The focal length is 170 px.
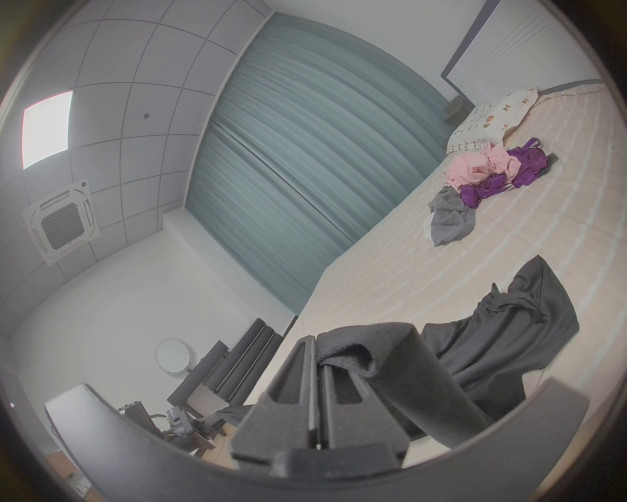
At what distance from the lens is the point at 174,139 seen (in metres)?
1.531

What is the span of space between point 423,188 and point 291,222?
56.82 inches

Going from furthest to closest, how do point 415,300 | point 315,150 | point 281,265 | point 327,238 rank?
point 281,265
point 327,238
point 315,150
point 415,300

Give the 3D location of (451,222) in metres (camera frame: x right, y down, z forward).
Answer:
(0.407, -0.085, 0.409)

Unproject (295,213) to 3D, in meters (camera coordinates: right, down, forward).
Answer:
(-0.204, -0.440, 1.938)

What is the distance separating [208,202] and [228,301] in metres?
1.616

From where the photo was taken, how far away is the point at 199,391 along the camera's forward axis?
1500mm

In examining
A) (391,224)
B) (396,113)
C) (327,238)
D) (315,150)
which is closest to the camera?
(391,224)

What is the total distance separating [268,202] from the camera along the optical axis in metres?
2.000

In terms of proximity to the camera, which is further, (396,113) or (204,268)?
(204,268)

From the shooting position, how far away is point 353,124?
4.360 feet

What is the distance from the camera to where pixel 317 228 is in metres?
1.931

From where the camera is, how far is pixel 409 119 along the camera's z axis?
1145 millimetres

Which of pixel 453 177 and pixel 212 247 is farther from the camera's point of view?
pixel 212 247

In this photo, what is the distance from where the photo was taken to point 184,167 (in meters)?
2.038

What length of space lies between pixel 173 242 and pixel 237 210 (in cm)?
150.1

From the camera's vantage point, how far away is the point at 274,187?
188.6 cm

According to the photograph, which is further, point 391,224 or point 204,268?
point 204,268

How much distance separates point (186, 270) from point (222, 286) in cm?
75.6

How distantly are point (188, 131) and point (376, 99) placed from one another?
228.9 cm

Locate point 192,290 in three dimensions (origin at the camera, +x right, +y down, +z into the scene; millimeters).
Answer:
(-1912, 626, 2308)

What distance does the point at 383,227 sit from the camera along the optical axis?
3.759ft

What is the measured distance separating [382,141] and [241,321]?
302.8 centimetres
